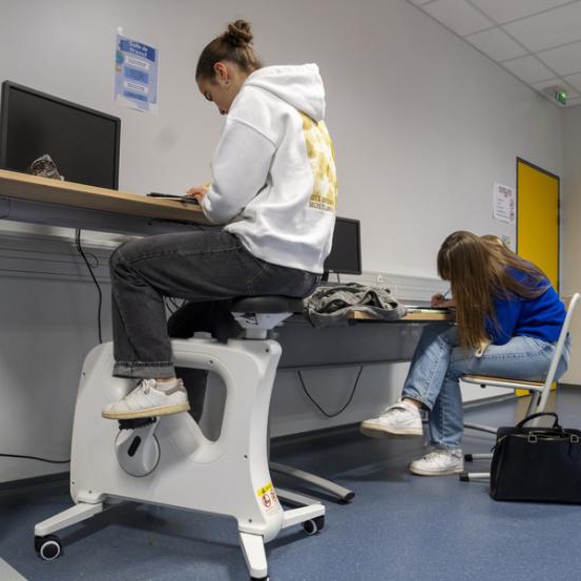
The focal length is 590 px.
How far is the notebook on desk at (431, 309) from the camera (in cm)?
215.3
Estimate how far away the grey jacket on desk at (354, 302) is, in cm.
185.3
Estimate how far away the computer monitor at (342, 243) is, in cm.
268.6
